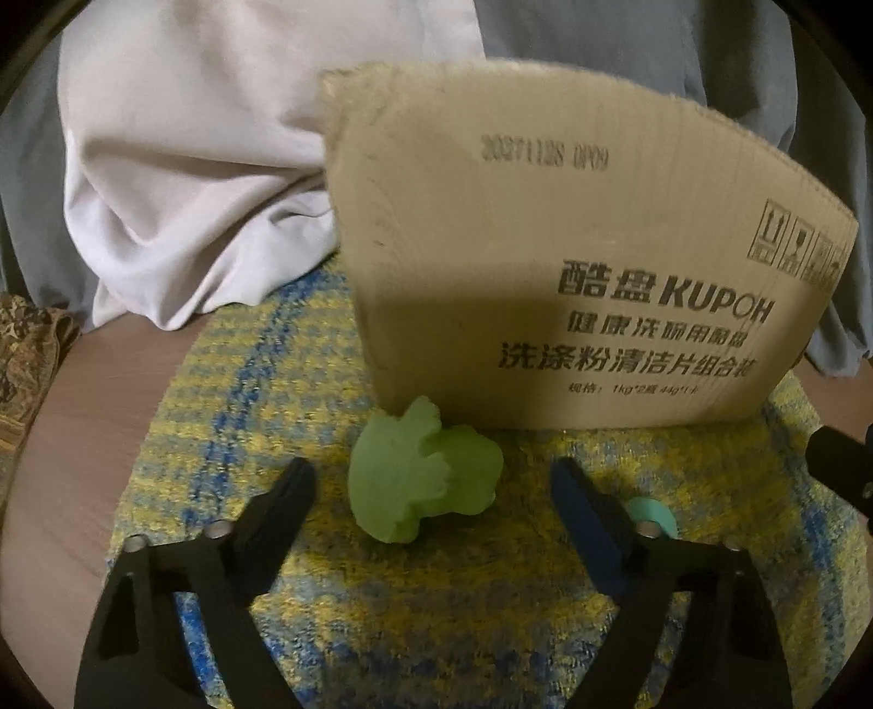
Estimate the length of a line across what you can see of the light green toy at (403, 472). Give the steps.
Actual span ≈ 6.0 cm
Opposite edges: (349, 495), (487, 438)
Span in the image = sqrt((487 - 349)^2 + (495 - 438)^2) = 149 px
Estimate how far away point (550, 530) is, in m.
0.124
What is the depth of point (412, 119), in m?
0.064
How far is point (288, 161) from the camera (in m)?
0.232
